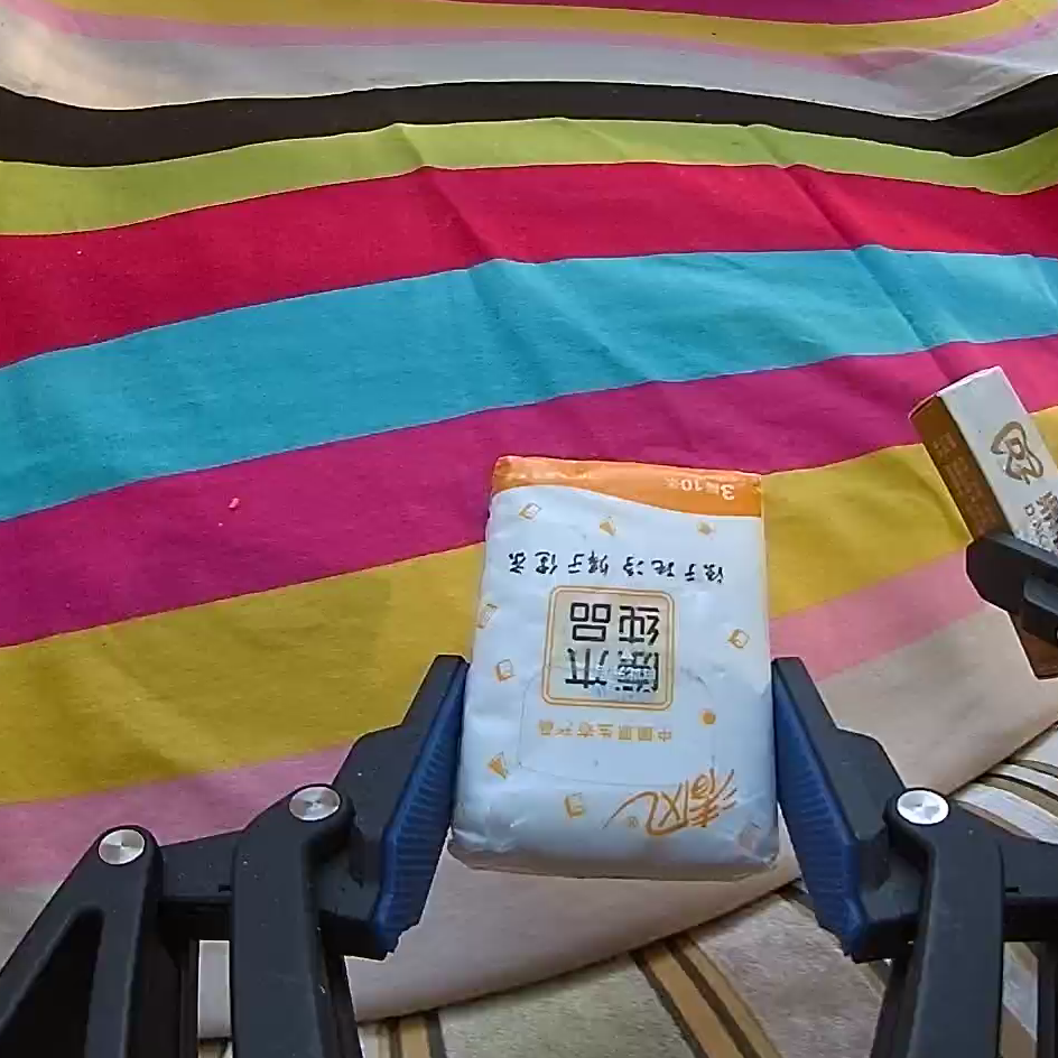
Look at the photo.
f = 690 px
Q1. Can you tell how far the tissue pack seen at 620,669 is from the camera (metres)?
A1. 0.104 metres, roughly.

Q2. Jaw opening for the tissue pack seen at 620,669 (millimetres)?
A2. 47 millimetres, roughly.

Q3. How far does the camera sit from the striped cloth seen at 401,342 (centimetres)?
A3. 21.4 centimetres from the camera.

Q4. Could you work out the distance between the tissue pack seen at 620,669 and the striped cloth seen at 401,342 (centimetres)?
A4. Best guess: 15.1 centimetres.

